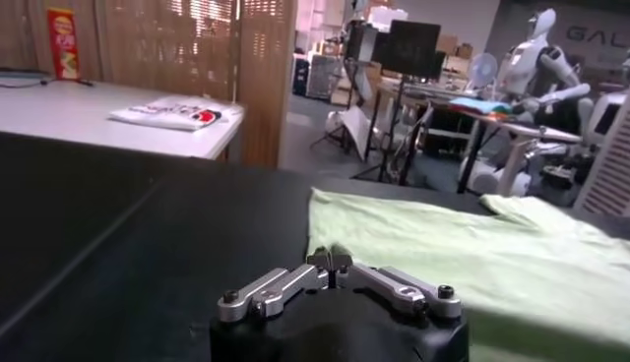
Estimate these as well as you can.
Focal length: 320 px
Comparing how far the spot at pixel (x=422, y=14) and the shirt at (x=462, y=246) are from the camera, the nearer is the shirt at (x=462, y=246).
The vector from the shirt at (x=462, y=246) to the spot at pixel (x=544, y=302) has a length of 11.6 cm.
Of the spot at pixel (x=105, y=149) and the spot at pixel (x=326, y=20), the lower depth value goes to the spot at pixel (x=105, y=149).
